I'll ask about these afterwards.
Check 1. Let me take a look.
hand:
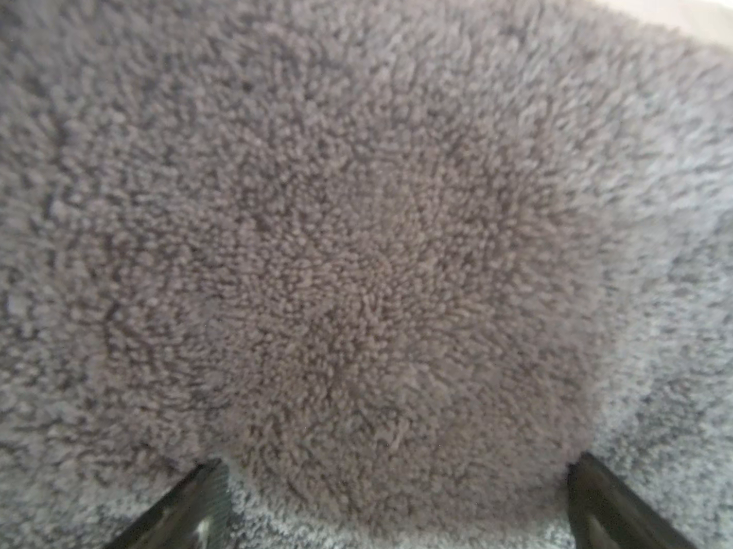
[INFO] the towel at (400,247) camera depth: 0.091 m.
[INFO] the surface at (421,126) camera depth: 0.087 m.
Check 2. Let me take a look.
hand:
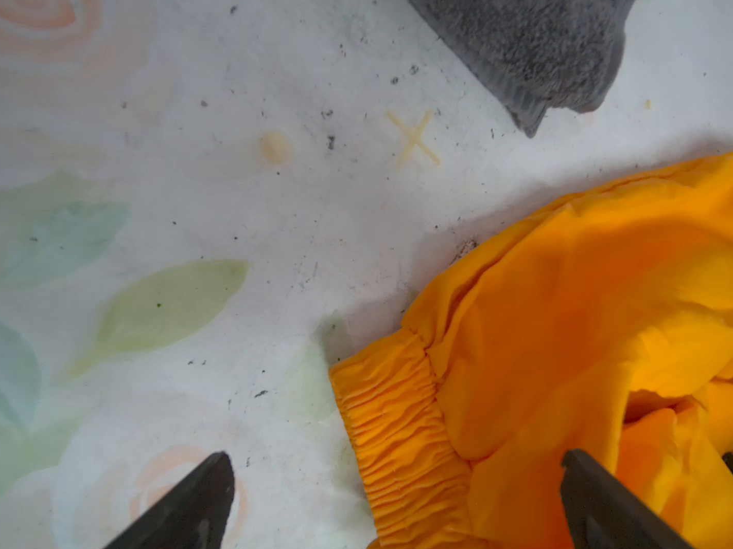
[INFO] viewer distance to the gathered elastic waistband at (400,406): 0.151 m.
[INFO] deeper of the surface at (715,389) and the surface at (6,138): The surface at (715,389).
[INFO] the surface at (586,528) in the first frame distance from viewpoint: 0.081 m.
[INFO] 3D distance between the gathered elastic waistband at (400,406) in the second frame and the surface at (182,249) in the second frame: 0.105 m.
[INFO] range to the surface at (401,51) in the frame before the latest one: 0.085 m.
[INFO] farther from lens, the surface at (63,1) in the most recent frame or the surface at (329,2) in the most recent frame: The surface at (329,2) in the most recent frame.
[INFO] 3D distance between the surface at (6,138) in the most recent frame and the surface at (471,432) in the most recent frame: 0.192 m.
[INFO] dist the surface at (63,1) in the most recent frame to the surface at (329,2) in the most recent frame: 0.089 m.
